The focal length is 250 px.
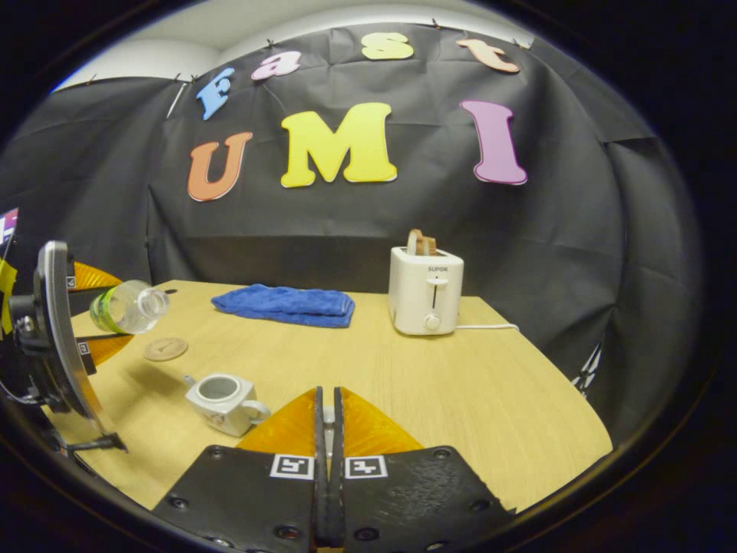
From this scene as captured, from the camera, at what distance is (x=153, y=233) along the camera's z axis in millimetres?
745

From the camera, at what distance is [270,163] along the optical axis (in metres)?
0.680

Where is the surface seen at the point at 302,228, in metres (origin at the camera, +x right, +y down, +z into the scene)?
(-0.195, -0.164, 0.696)

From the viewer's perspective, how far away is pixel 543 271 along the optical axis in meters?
0.569

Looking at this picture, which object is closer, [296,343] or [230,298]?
[296,343]

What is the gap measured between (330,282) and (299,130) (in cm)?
58.1

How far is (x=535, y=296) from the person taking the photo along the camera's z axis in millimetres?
594

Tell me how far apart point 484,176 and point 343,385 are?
24.34 inches

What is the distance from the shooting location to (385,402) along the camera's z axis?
0.874 feet

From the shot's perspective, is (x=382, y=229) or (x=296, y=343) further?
(x=382, y=229)

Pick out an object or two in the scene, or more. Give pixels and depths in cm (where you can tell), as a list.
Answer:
- lid (328,416)
- open teapot (223,399): 16.7 cm

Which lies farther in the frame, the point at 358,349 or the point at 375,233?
the point at 375,233

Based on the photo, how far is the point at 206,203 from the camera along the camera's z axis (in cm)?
72.9

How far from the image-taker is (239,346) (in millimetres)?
379

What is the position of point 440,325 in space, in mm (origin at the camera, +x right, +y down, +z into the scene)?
(139, 103, 443)

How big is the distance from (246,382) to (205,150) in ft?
3.316

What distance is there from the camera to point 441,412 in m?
0.242

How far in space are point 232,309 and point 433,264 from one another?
1.534 ft
